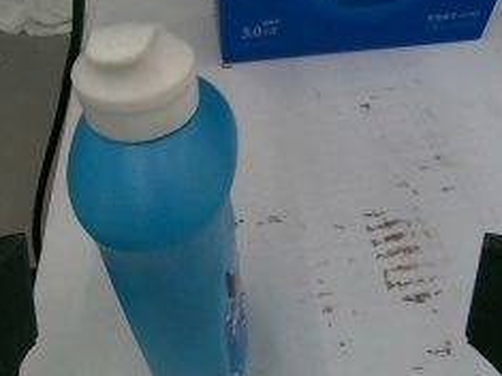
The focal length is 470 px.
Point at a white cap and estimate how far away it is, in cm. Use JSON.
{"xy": [135, 67], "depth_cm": 10.9}
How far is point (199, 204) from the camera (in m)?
0.13
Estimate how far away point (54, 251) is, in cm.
32.0
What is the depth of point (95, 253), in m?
0.32
